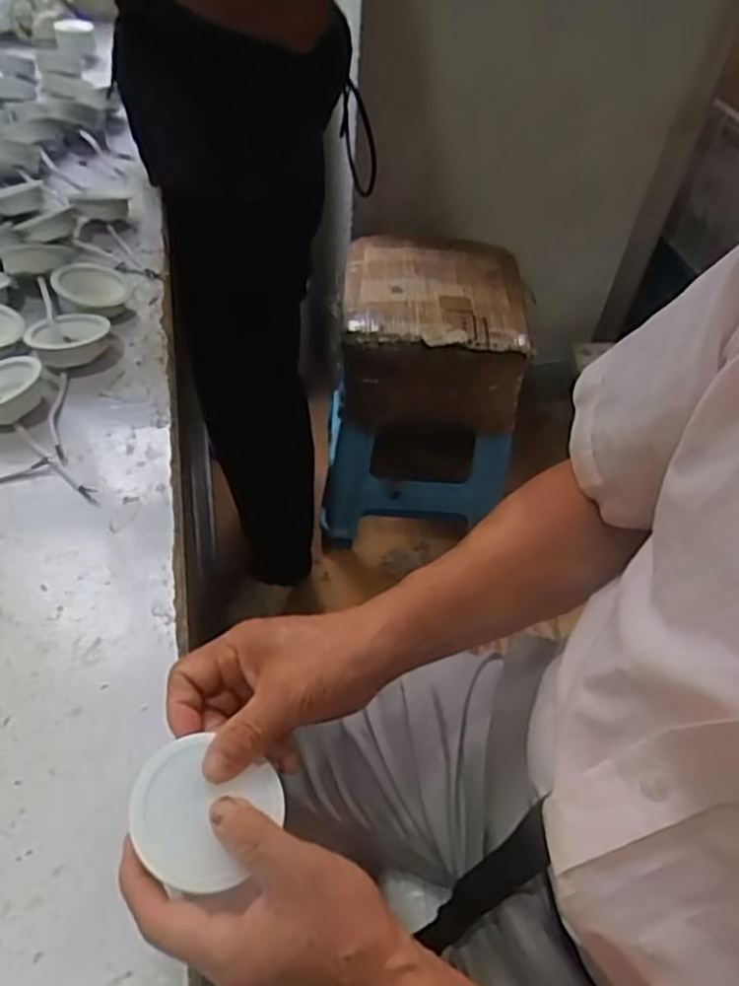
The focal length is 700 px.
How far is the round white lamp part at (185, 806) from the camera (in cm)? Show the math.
Endpoints: (206, 733), (206, 895)
Actual size ≈ 7.8 cm
Apparent size = 895 − 733 = 162 px
Distance = focal length × actual size ÷ apparent size = 700 × 7.8 ÷ 162 = 33.7 cm
